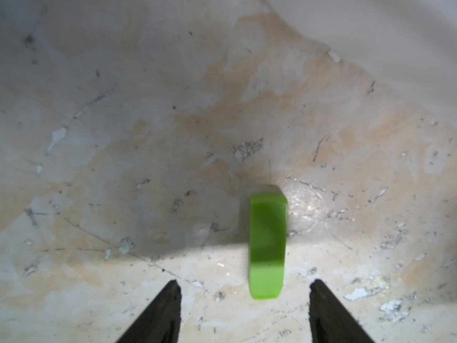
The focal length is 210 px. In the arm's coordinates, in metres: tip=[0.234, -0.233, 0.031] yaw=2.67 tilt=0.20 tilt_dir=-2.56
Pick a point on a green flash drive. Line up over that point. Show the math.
Green flash drive: at (267, 242)
Where the gripper would land: (251, 268)
Gap right in the image ≈ 0.007 m
Gap up in the image ≈ 0.015 m
Image right, in the arm's axes = (cos(yaw), sin(yaw)) = (cos(2.67), sin(2.67)) = (-0.891, 0.454)
Image up, in the arm's axes = (-sin(yaw), cos(yaw)) = (-0.454, -0.891)
Move = gap right × image right + gap up × image up = 0.007 × (-0.891, 0.454) + 0.015 × (-0.454, -0.891) = (-0.013, -0.010) m
New position = tip + move = (0.234, -0.233) + (-0.013, -0.010) = (0.221, -0.243) m
Distance to move = √((-0.013)² + (-0.010)²) = 0.016 m
Lined up before the move (within 0.02 m)? 0.016 < 0.02, so yes
